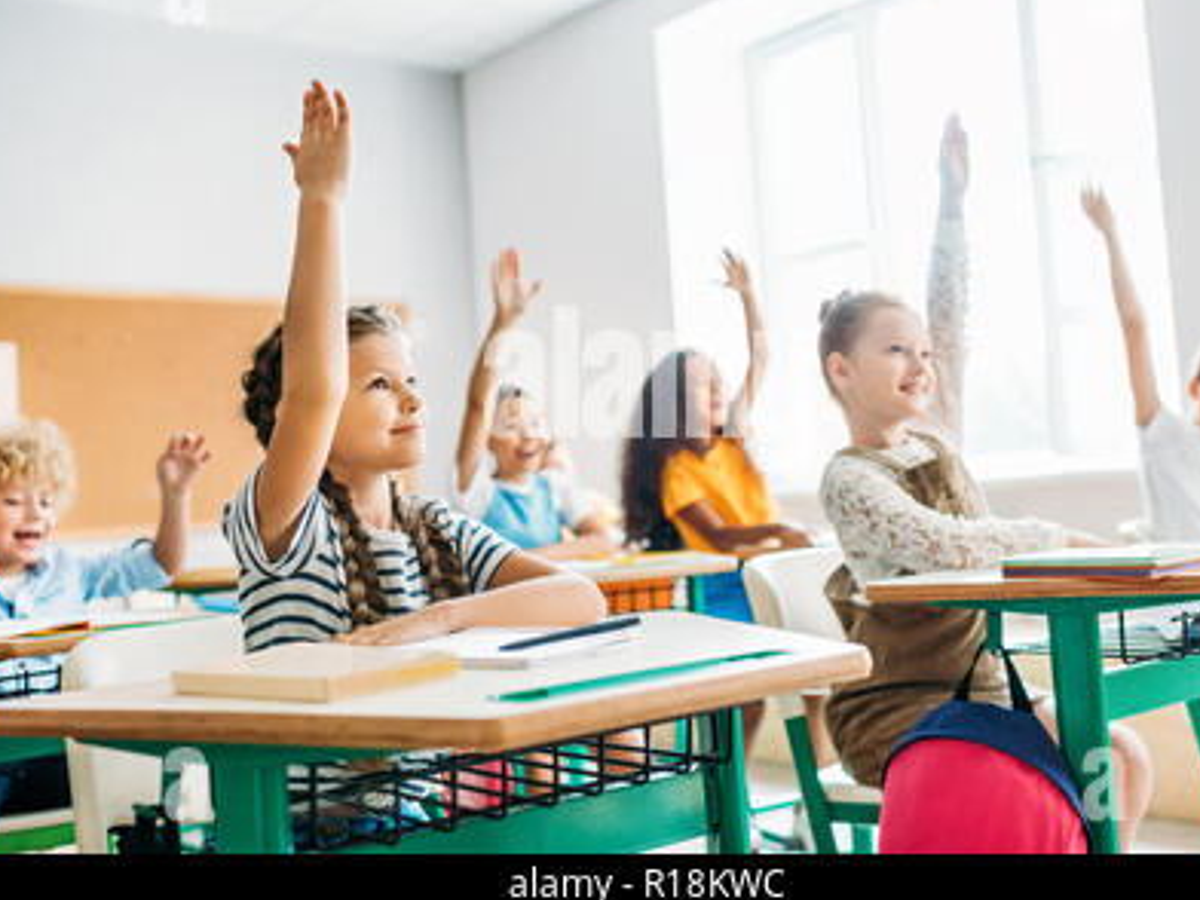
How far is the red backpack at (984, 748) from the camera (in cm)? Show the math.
Opposite edges: (878, 836), (1089, 836)
True size across the view ~ 20.0 cm
Size in the image = 1089 - 878 = 211 px
Focal length ~ 1330 px
Distance from the camera = focal length * true size / size in the image = 1330 * 20.0 / 211 = 126.1 cm
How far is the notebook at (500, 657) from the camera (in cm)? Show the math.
Opposite edges: (414, 648), (636, 637)
True size across the view ~ 16.8 cm
Size in the image = sqrt((636 - 414)**2 + (648 - 637)**2) = 222 px
Distance from the camera = focal length * true size / size in the image = 1330 * 16.8 / 222 = 100.6 cm
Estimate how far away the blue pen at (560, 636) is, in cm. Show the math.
Opposite edges: (498, 648), (641, 618)
True size across the view ~ 11.2 cm
Size in the image = sqrt((641 - 498)**2 + (648 - 618)**2) = 146 px
Distance from the camera = focal length * true size / size in the image = 1330 * 11.2 / 146 = 102.0 cm
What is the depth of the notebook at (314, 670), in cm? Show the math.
Opposite edges: (172, 674), (455, 674)
True size across the view ~ 19.3 cm
Size in the image = 455 - 172 = 283 px
Distance from the camera = focal length * true size / size in the image = 1330 * 19.3 / 283 = 90.7 cm
